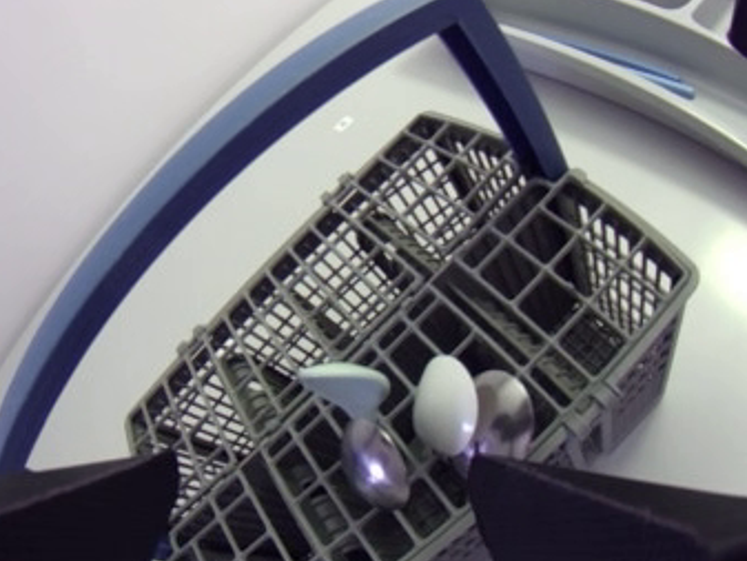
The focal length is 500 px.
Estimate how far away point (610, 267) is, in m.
0.143
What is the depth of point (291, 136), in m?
0.483
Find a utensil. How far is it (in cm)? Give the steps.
Pixel: (444, 404)
Edge pixels: (445, 355), (445, 455)
Apparent size = 455 - 355 = 100 px
Physical size ≈ 2.7 cm
Depth = focal length · physical size / apparent size = 500 · 2.7 / 100 = 13.5 cm
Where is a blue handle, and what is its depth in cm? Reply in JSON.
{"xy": [435, 7], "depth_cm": 10.1}
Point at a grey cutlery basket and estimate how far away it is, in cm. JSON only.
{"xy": [468, 260], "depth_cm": 16.8}
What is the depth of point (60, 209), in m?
0.624
